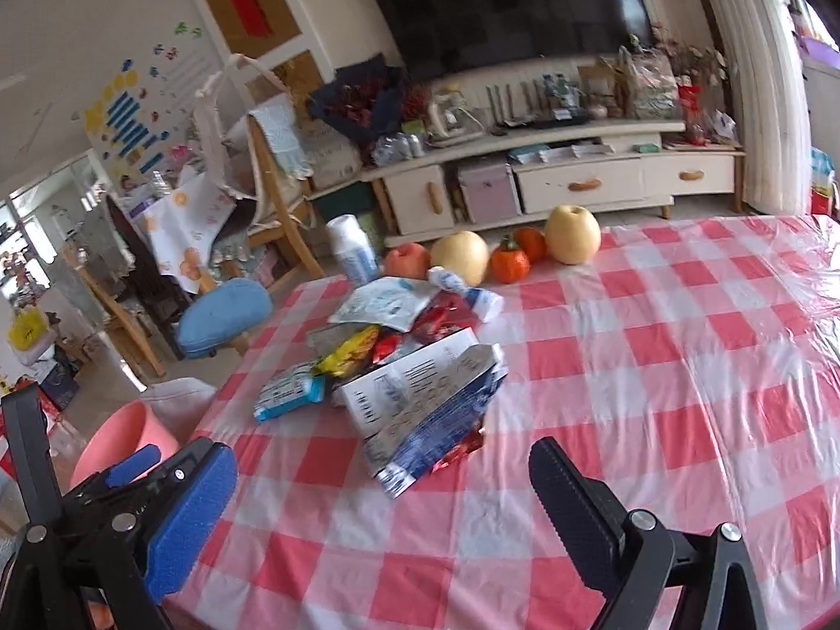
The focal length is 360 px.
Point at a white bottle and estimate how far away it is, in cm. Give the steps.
Position in the image: (352, 248)
Edges: (334, 258), (369, 241)
Size in the image = √((369 - 334)² + (258 - 241)²) = 39 px
True size ≈ 5.4 cm
Distance = focal length · true size / size in the image = 360 · 5.4 / 39 = 49.8 cm
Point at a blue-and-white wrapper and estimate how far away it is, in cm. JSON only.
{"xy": [289, 393], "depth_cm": 39.5}
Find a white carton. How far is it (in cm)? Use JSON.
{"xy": [417, 384], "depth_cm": 32.3}
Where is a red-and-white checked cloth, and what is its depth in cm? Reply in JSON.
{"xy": [652, 382], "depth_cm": 26.3}
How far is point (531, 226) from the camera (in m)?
1.43
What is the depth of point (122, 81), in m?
1.50
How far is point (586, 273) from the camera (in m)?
0.42
